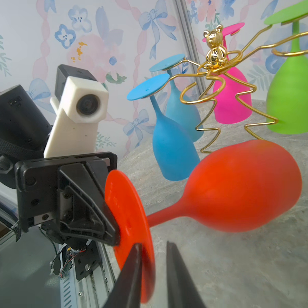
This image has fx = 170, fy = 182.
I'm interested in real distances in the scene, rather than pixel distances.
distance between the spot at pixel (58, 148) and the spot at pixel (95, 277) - 38.0 centimeters
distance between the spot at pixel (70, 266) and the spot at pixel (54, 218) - 38.7 centimeters
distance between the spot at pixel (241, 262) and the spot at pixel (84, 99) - 36.7 centimeters
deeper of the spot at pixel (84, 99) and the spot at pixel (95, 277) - The spot at pixel (95, 277)
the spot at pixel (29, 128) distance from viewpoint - 20.0 centimeters
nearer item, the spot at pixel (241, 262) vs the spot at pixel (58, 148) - The spot at pixel (58, 148)
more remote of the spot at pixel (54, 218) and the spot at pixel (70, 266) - The spot at pixel (70, 266)
